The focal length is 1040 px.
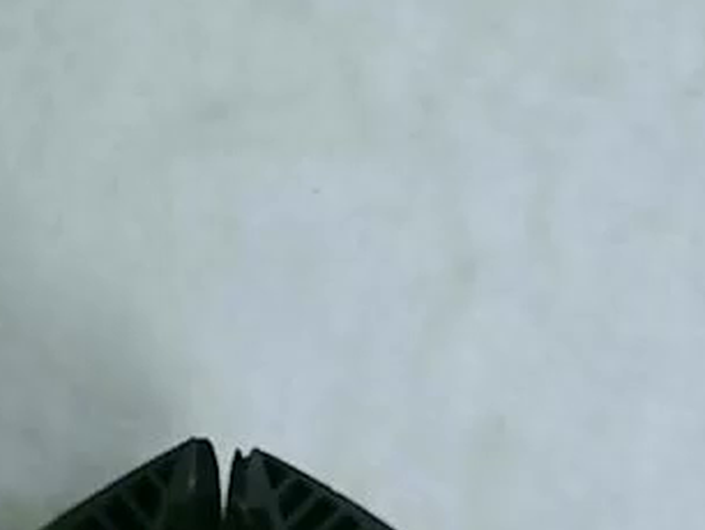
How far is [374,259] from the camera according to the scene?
0.160 m

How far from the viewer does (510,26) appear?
0.167m

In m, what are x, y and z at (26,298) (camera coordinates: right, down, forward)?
(-0.046, 0.005, 0.144)

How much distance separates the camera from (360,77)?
159mm

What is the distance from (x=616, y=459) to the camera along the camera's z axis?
0.173 m

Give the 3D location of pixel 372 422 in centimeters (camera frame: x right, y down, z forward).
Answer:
(0.3, 2.4, 16.0)

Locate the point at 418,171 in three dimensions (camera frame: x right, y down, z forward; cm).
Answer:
(1.0, -1.4, 16.2)

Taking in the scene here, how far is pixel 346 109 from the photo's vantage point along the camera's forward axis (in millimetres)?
159

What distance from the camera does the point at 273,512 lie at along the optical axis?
0.375ft

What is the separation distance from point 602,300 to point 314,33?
0.207ft

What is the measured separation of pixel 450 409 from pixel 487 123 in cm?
4.5

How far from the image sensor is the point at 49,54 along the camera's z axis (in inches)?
5.73

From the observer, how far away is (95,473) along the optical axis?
0.146 metres

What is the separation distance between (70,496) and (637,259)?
3.84 inches

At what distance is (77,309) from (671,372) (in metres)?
0.098

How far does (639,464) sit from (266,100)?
86mm

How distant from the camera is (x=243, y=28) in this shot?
0.154m

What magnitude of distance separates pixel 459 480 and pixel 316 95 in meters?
0.064
